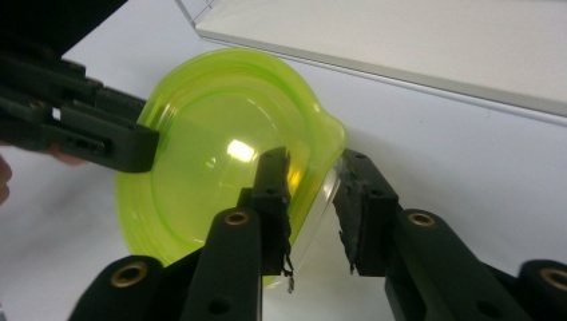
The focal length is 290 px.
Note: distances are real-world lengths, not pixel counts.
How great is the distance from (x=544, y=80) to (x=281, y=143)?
14.5 centimetres

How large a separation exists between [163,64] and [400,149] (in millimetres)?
253

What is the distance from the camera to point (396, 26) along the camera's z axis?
206 mm

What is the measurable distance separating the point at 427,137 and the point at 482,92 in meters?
0.038

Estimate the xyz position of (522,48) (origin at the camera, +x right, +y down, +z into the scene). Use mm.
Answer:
(137, -64, 165)

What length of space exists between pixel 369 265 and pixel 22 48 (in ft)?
0.679

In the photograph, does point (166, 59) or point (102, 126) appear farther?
point (166, 59)

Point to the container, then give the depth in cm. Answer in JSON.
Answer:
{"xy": [214, 154], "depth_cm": 13.2}

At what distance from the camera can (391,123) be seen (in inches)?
7.17

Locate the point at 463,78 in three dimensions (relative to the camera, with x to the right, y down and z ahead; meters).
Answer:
(0.105, -0.048, 0.168)

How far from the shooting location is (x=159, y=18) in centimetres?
36.5

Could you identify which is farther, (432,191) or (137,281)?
(432,191)

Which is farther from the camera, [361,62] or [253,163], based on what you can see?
[361,62]

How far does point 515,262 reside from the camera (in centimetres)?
12.7

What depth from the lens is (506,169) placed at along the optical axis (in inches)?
5.81

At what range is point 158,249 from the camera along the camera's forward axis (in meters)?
0.134

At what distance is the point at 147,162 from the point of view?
0.124m

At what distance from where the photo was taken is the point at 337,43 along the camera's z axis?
0.217m
